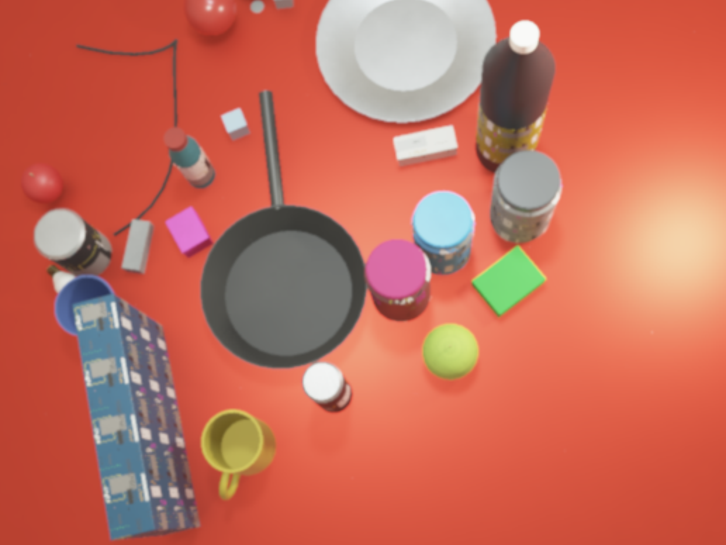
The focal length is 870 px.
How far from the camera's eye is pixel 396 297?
1102 millimetres

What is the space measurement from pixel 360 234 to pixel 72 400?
0.484 m

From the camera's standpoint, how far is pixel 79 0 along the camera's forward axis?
1.421 metres

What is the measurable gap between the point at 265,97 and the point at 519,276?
0.444m

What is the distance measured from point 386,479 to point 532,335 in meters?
0.285

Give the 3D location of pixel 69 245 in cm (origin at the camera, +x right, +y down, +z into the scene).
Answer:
(-40.3, -3.7, 119.1)

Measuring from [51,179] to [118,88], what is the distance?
189 millimetres

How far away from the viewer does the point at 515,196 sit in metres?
1.120

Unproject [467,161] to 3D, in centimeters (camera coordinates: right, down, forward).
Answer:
(15.4, -16.2, 128.9)

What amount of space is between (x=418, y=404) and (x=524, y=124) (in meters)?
0.400

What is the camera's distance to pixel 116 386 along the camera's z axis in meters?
1.042

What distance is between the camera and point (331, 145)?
131.5 cm

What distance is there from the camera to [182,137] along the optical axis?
1.190 metres

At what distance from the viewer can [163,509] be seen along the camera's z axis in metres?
1.046

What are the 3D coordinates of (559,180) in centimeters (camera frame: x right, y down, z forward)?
(25.0, -11.6, 112.0)

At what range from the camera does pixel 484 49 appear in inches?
51.82

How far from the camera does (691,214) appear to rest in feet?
4.061
